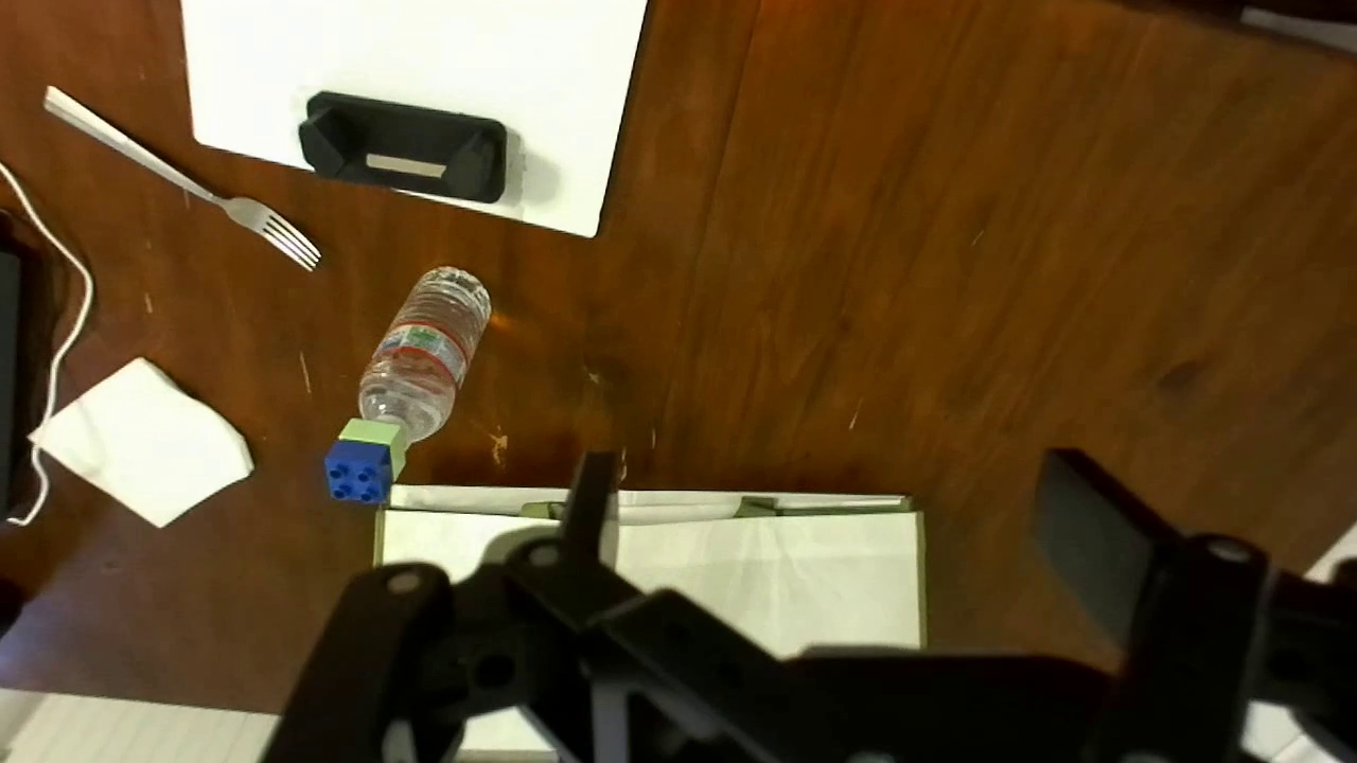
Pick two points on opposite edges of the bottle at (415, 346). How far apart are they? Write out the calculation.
Real size ≈ 6.0 cm
Edge pixels: (387, 332), (465, 371)
Size in the image = √((465 − 387)² + (371 − 332)²) = 87 px
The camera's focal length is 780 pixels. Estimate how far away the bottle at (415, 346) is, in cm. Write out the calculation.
Distance from the camera = focal length × real size / size in the image = 780 × 6.0 / 87 = 53.8 cm
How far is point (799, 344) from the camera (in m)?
0.690
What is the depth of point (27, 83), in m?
0.552
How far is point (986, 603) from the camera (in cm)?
90.9
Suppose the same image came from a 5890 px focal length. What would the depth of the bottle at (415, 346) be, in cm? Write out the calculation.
Distance from the camera = focal length × real size / size in the image = 5890 × 6.0 / 87 = 406.2 cm
